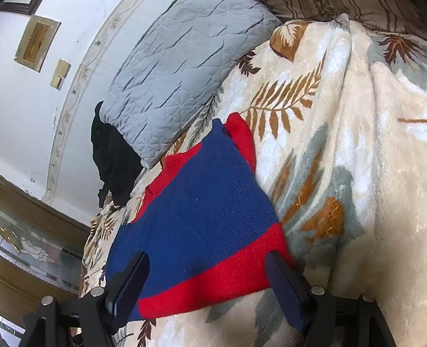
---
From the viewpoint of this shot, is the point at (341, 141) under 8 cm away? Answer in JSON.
{"result": false}
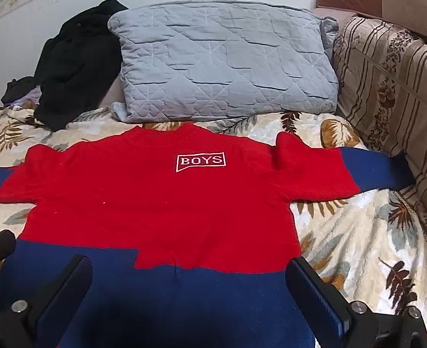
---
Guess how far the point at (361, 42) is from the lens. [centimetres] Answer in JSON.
{"result_cm": 42.2}
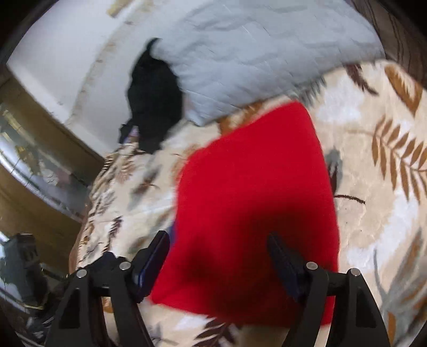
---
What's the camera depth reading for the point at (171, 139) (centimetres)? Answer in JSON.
{"result_cm": 44.8}
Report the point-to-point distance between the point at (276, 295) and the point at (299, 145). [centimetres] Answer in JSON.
{"result_cm": 15.2}
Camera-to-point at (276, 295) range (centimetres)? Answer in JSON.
{"result_cm": 10.8}
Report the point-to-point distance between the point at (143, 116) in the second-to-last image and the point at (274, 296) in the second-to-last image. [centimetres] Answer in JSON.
{"result_cm": 42.6}
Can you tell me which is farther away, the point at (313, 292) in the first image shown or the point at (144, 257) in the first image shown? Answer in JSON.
{"result": "point at (144, 257) in the first image shown"}
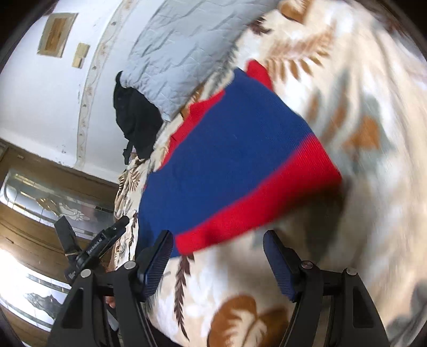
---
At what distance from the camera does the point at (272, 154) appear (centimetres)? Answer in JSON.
{"result_cm": 12.5}
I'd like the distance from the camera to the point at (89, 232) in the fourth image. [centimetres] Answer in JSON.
{"result_cm": 102.0}
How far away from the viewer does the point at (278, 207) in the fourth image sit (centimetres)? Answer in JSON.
{"result_cm": 11.6}
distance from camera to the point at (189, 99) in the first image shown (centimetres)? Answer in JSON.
{"result_cm": 42.7}
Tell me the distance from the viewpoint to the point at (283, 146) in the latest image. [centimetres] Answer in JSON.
{"result_cm": 11.6}
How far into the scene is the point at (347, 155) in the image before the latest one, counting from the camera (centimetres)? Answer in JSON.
{"result_cm": 15.2}
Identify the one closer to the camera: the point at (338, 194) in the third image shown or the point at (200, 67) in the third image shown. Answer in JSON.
{"result": "point at (338, 194) in the third image shown"}
